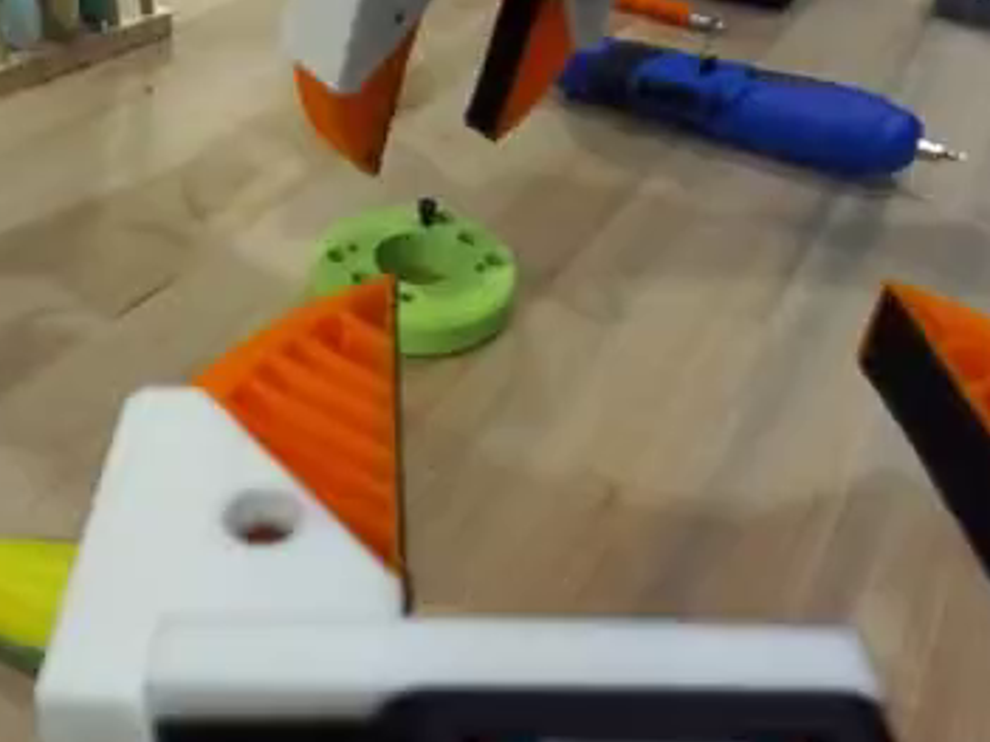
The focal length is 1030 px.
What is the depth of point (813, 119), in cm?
54.9
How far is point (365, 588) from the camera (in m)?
0.121
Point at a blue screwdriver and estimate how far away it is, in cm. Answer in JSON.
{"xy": [822, 125], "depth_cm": 54.7}
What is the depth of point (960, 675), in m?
0.327
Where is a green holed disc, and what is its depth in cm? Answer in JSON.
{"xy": [447, 260], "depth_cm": 46.1}
